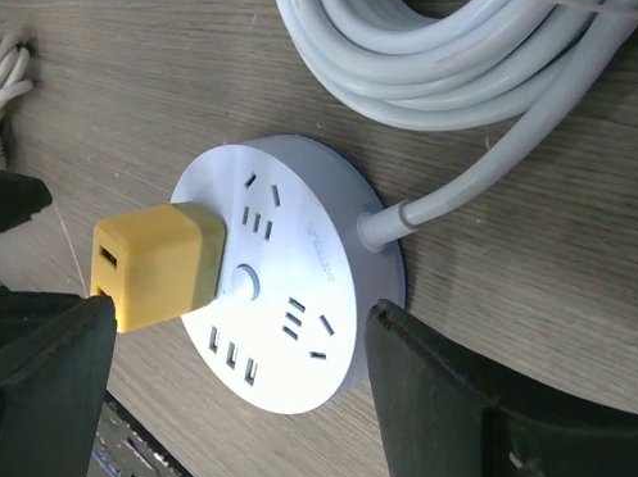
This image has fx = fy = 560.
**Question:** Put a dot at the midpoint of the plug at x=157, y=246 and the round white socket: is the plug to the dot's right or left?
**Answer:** left

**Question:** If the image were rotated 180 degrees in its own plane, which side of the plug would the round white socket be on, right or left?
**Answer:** left

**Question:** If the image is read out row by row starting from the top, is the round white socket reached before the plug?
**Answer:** no

